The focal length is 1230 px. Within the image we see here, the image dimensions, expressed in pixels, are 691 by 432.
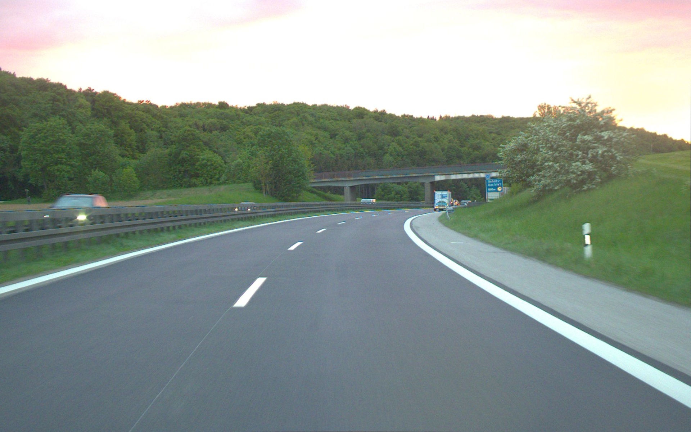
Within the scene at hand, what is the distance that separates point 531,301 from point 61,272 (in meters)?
9.54

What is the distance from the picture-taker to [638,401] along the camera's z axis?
29.7 feet

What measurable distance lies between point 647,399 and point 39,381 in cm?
483

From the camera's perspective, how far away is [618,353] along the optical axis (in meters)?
11.9

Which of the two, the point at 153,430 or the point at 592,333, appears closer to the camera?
the point at 153,430

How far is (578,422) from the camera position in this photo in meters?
8.28

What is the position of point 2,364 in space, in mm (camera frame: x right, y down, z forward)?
(-2997, 1339, 10859)

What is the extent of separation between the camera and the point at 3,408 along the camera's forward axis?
28.9ft

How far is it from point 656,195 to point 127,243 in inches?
721

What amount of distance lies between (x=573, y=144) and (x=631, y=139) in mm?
2637

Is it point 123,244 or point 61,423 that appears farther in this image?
point 123,244

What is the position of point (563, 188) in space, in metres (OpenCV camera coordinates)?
(11.42, -1.18, 63.83)

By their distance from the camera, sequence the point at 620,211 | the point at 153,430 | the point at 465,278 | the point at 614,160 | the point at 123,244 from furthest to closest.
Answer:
the point at 614,160
the point at 620,211
the point at 123,244
the point at 465,278
the point at 153,430

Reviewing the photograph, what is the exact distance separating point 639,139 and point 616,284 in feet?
120

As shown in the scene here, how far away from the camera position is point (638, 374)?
1050cm

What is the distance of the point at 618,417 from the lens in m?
8.52

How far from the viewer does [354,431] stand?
7938 millimetres

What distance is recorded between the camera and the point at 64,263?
25.0 metres

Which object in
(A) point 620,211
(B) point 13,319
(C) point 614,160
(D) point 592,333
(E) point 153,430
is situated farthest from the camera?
(C) point 614,160

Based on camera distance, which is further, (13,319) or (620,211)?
(620,211)

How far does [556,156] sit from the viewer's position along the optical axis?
189 feet

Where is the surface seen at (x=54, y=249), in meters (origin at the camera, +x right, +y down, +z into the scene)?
(-6.74, 0.87, 28.73)

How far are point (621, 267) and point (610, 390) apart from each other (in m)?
13.0
